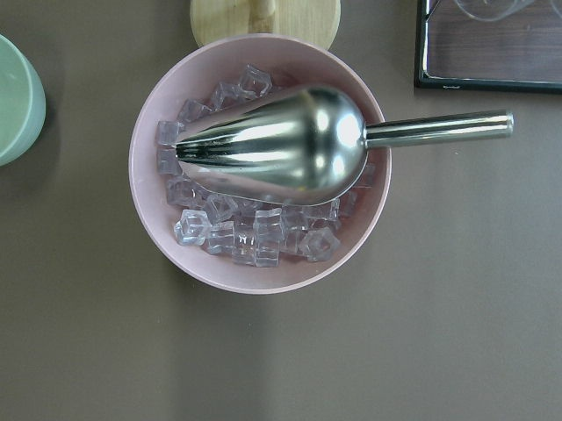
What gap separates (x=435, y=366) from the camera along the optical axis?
38.8cm

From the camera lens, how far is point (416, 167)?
0.40 meters

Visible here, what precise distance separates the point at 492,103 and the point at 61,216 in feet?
1.47

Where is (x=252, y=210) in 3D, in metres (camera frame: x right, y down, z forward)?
(-0.025, 0.001, 0.346)

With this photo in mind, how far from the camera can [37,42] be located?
1.395 feet

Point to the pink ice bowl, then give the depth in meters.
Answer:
(168, 237), 0.327 meters

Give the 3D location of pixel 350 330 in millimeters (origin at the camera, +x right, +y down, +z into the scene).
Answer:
(67, 118, 394)

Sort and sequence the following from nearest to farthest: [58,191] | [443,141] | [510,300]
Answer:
[443,141] → [510,300] → [58,191]

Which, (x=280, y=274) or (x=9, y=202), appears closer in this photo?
(x=280, y=274)

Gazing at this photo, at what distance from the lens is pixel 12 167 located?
0.42m

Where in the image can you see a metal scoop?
[282, 145]

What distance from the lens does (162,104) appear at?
0.33 metres

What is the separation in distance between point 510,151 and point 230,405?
0.37 m

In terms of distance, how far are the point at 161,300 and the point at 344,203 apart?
8.14 inches

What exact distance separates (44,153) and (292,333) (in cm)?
31.3

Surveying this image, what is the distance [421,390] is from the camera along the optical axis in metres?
0.39

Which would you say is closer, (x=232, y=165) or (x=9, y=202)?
(x=232, y=165)

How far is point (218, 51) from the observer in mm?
322

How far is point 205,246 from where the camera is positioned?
0.35 meters
